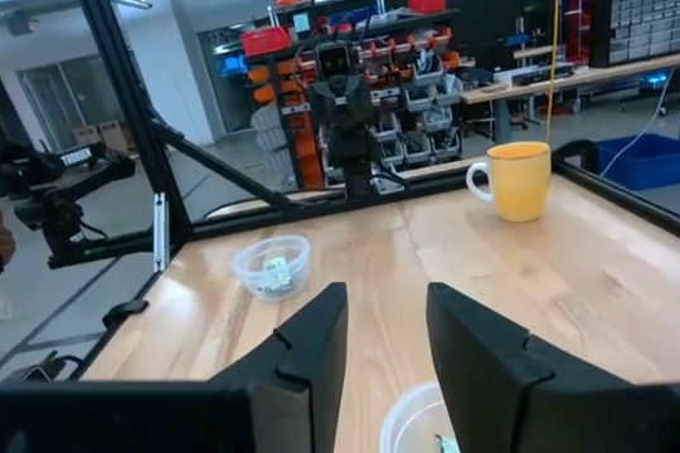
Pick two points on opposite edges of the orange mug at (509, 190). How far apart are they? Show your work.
Physical span ~ 11.2 cm
Opposite edges: (509, 144), (509, 220)
Span in the image = 220 - 144 = 76 px
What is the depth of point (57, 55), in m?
4.537
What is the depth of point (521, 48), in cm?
357.0
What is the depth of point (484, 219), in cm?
62.5
